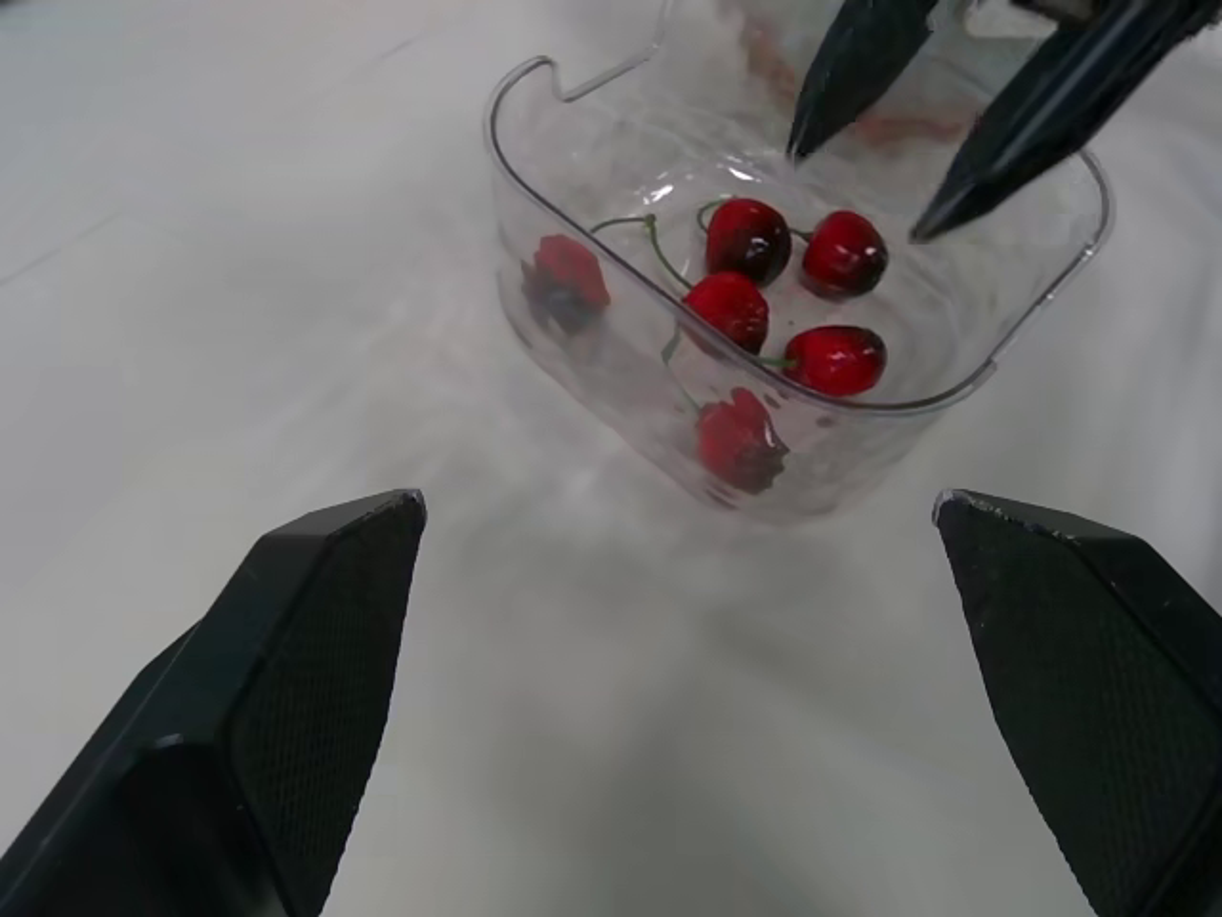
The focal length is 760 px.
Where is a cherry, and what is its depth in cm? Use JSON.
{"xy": [837, 362], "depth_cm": 25.0}
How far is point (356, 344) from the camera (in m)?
0.254
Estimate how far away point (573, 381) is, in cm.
25.3
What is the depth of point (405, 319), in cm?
26.0
